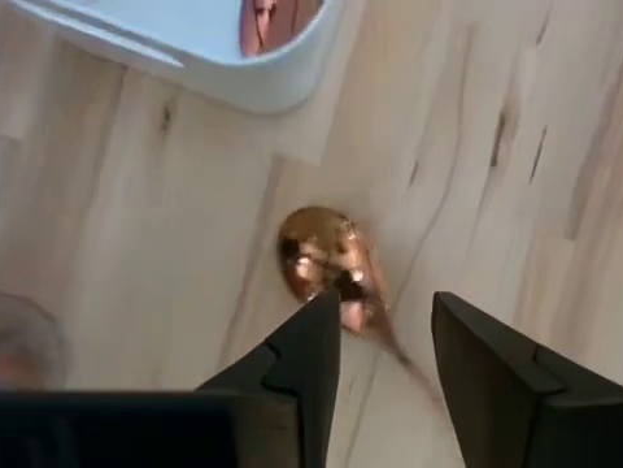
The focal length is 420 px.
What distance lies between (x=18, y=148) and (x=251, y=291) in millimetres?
124

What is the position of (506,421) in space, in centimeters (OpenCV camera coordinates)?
(3.1, 3.0, 6.4)

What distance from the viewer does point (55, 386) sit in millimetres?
200

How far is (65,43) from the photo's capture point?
0.671 feet

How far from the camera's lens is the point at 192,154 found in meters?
0.203

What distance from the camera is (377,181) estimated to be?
0.201 m

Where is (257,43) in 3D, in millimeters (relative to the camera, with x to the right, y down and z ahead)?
(-23, -84, 189)

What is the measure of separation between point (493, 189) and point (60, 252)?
20.7 cm

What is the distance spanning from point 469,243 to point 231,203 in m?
0.116

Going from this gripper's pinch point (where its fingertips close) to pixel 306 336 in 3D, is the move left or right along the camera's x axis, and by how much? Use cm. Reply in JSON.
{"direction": "left", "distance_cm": 2.1}

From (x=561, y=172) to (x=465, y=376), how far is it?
162 mm

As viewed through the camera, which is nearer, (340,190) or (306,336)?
(306,336)

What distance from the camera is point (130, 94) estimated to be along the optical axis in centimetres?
20.4

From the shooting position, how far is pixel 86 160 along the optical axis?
0.671 ft

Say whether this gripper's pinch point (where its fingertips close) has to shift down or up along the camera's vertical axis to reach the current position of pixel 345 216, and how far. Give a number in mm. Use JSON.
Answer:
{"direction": "up", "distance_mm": 28}

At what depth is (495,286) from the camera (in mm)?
200

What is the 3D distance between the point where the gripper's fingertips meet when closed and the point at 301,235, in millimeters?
95

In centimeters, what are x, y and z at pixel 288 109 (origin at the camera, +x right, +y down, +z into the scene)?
(-1.0, -5.8, 20.0)

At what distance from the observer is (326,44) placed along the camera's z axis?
18.9cm

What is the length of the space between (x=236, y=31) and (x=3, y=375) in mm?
176

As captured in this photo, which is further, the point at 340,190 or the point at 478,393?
the point at 340,190

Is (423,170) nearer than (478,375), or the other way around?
(478,375)

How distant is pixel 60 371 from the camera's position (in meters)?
0.202

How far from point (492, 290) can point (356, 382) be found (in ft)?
0.264

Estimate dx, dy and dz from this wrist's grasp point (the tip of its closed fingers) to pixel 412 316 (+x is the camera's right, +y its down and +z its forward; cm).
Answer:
(2.9, 2.1, 9.4)
